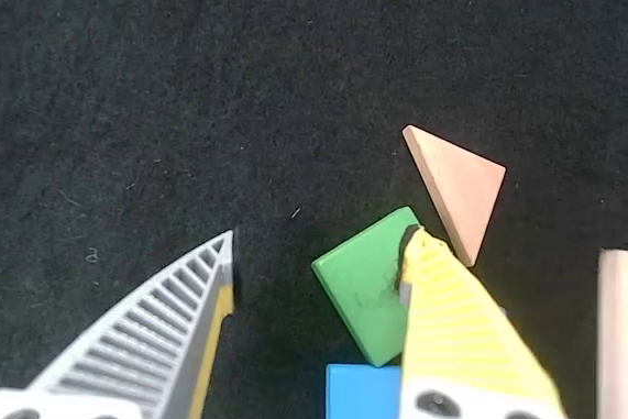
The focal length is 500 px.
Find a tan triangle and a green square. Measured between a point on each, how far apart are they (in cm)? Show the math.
Tan triangle: pixel (458, 187), depth ~ 16.4 cm
Green square: pixel (359, 291), depth ~ 15.0 cm
Offset across the image ~ 4.7 cm
Depth offset = 16.4 - 15.0 = 1.4 cm
Total distance = sqrt(offset across the image**2 + depth offset**2) = sqrt(4.7**2 + 1.4**2) = 4.9 cm
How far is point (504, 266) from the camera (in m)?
0.162
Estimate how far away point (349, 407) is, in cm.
14.3
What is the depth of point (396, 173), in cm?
16.6
